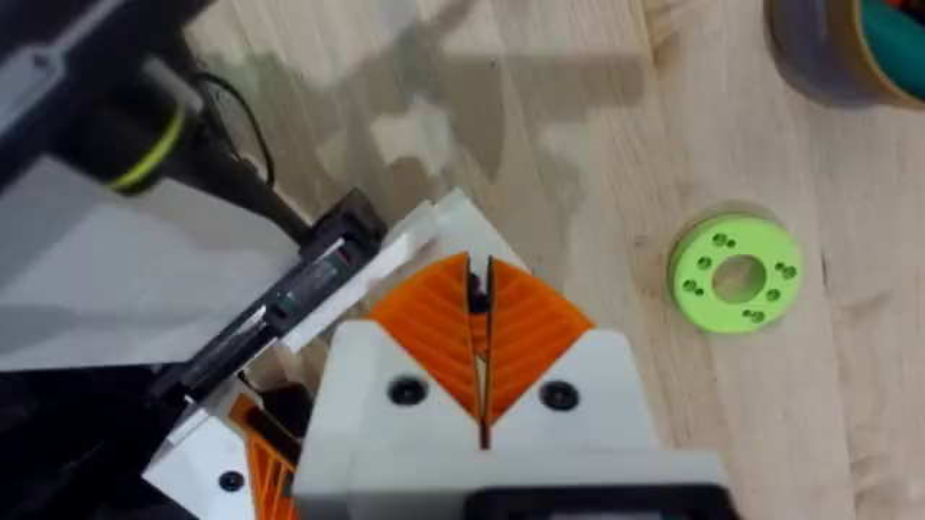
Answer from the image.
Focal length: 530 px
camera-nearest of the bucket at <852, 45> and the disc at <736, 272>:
bucket
